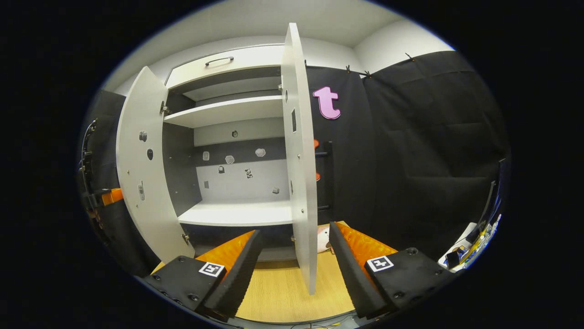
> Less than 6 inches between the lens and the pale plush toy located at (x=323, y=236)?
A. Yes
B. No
B.
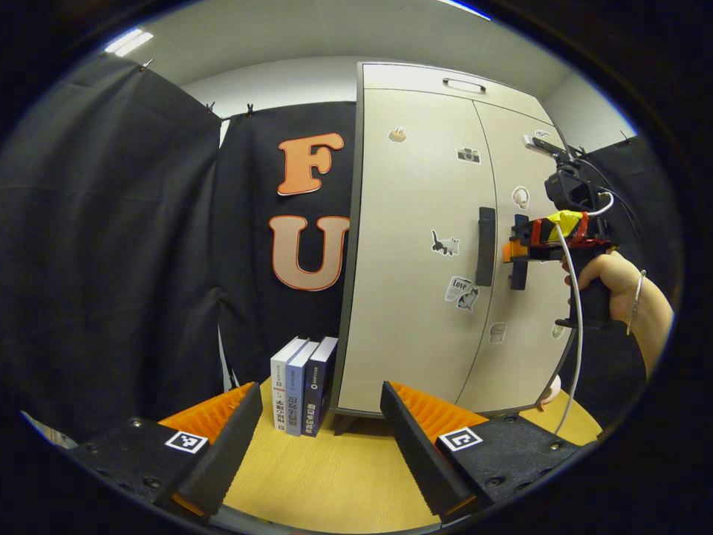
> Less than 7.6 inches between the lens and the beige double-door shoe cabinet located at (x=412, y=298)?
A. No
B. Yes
A.
